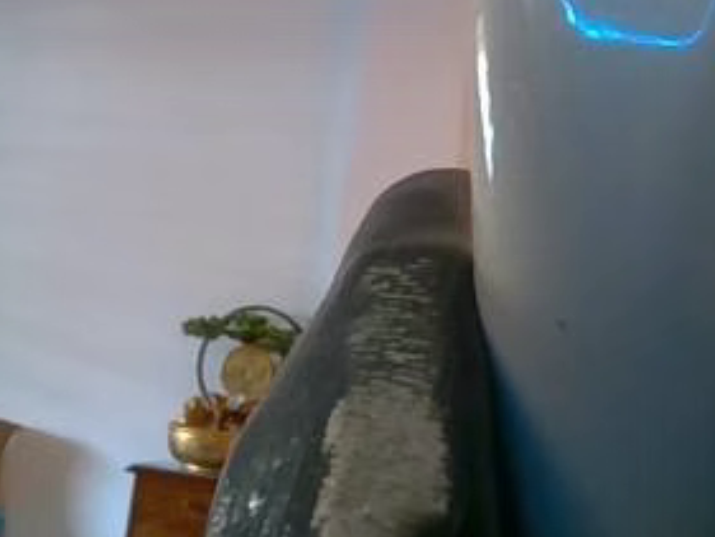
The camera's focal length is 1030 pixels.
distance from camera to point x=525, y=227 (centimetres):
6.1
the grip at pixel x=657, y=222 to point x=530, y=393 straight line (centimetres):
1.3
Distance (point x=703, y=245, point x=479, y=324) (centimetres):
1.5
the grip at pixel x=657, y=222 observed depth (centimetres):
5.8
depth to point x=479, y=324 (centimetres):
6.6
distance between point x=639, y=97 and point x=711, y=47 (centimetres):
0.5
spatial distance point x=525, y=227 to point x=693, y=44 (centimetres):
1.5
